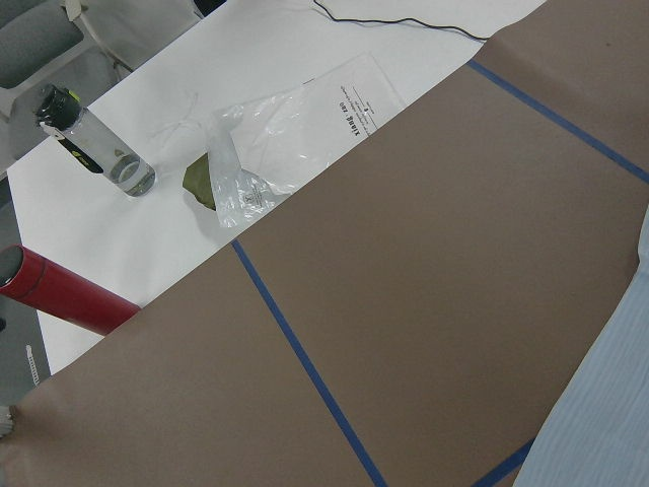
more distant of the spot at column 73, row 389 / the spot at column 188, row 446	the spot at column 73, row 389
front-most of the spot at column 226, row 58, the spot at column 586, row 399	the spot at column 586, row 399
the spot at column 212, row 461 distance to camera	50.8 cm
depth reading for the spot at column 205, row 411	53.8 cm
